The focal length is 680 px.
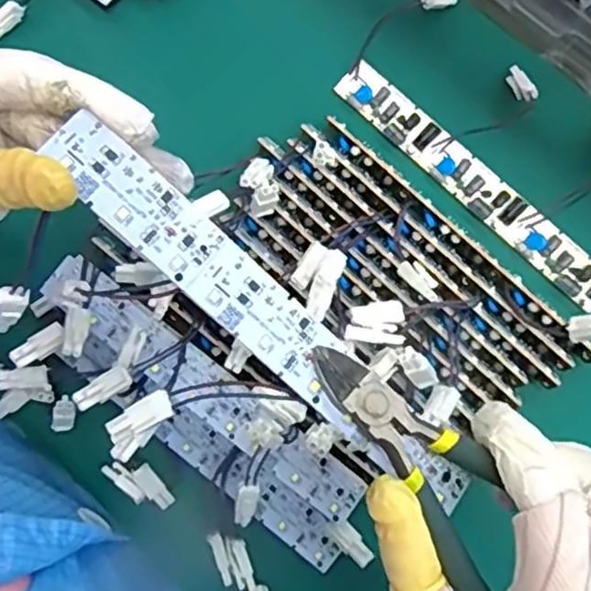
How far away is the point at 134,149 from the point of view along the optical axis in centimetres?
22.0

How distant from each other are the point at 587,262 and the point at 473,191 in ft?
0.24

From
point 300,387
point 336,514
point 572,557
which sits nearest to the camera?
point 572,557

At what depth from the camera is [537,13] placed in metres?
0.39

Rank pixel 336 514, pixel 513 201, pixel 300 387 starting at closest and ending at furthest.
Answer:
pixel 300 387, pixel 336 514, pixel 513 201

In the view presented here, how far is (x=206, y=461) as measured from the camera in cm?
37.5

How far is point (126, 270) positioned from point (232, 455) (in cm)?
11.4

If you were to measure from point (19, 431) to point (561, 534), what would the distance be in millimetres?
290

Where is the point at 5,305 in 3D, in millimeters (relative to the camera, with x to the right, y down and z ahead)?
(-106, 3, 247)

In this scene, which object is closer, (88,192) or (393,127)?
(88,192)

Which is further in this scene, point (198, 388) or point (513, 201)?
point (513, 201)

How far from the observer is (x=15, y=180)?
203mm

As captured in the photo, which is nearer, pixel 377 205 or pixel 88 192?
pixel 88 192

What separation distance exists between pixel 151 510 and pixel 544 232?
0.27 meters

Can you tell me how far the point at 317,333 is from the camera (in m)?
0.24

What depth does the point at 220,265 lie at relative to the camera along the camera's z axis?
0.754 ft

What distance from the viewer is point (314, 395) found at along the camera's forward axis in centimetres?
24.2

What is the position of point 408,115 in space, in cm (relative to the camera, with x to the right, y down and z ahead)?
(6.5, -10.6, 39.3)

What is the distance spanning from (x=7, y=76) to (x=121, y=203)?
0.178 ft

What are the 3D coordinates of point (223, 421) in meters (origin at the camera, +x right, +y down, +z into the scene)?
(-0.037, 0.062, 0.351)

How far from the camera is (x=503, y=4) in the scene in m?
0.39

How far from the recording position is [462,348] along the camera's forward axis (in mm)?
373

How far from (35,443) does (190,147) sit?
0.666ft
